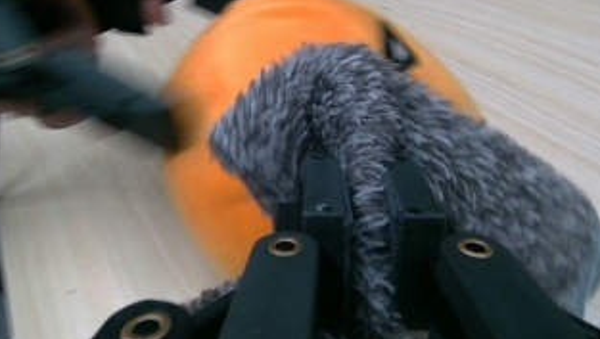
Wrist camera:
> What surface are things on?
They are on a pale surface with a light wood-grain look.
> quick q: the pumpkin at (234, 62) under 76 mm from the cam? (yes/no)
No.
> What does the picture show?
A black gripper holds a grey fuzzy item in front of a rounded orange object with a dark marking, while another dark tool blurs at the left, over a pale wood-look surface.
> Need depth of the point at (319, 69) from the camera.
110 mm.
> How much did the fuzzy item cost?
Can't tell from the photo.
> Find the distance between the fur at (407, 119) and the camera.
104 mm.
